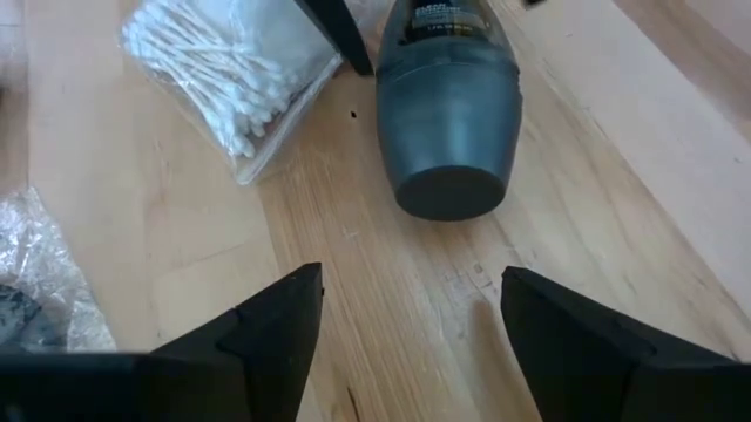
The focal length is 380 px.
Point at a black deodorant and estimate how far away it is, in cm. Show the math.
Position in the image: (450, 95)
Endpoints: (378, 110), (521, 110)
Span in pixels = 521 - 378 = 143 px
Physical span ≈ 4.3 cm
Depth = focal length · physical span / span in pixels = 380 · 4.3 / 143 = 11.4 cm
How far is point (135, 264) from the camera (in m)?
0.137
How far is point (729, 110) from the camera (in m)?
0.146
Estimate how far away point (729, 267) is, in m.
0.123
